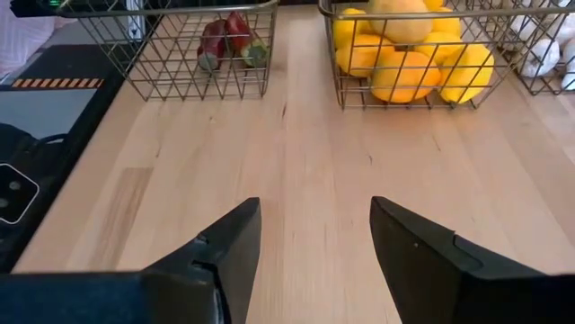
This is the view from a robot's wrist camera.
- Judged from the camera's view, is the sentence 'the yellow lemon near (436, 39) is not on the gripper's left' false or true?
- True
- Listing the red chili pepper near (216, 26) and the yellow lemon by position from left to right, someone accidentally reversed the order. Which ended up first, the yellow lemon or the red chili pepper near (216, 26)?
- The yellow lemon
- Would a rule saying the gripper must be to the left of the red chili pepper near (216, 26), in the camera's view, be satisfied?
- No
